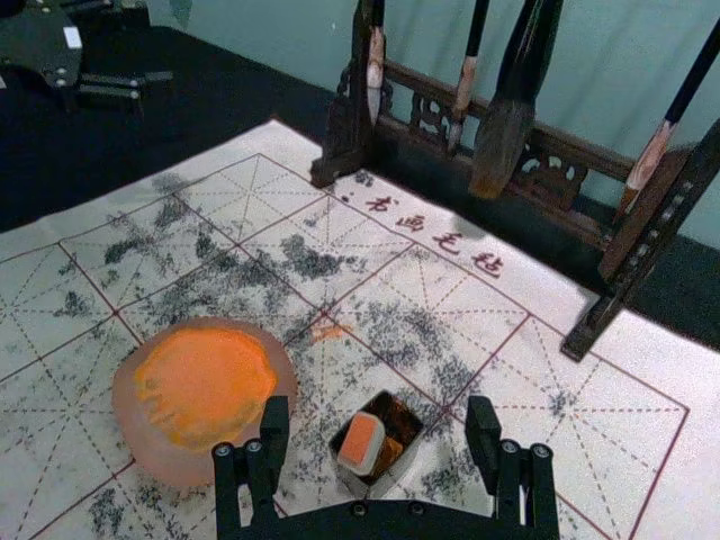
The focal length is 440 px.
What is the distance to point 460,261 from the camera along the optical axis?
1.098ft

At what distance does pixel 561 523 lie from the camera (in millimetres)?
210

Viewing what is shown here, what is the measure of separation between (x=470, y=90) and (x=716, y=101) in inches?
7.24

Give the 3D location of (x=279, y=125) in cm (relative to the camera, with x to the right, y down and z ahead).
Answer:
(-8.5, -15.9, 48.6)

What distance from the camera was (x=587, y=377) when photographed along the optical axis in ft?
0.879

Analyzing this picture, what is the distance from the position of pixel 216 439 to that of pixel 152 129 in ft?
1.243

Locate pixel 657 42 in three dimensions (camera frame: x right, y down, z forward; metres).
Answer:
(0.217, -0.165, 0.317)

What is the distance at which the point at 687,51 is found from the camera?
1.013 feet

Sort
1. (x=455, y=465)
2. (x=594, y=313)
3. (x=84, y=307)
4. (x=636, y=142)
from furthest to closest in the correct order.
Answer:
(x=636, y=142) > (x=84, y=307) > (x=594, y=313) > (x=455, y=465)

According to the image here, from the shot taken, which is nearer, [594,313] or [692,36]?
[594,313]

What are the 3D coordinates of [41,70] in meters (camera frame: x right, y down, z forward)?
(-0.200, -0.127, 0.278)

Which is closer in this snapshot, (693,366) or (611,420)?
(611,420)

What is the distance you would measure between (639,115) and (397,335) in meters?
0.265

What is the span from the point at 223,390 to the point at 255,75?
0.474m

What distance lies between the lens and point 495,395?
0.841 ft

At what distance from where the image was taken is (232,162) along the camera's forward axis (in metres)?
0.432

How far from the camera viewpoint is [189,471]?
212 millimetres

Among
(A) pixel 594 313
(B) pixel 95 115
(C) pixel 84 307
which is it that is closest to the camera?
(A) pixel 594 313

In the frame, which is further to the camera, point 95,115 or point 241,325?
point 95,115

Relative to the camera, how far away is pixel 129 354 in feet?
0.898

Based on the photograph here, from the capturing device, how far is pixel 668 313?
30.3 centimetres

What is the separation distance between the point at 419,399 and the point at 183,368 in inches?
5.33

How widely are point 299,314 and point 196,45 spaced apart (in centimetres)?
55.6
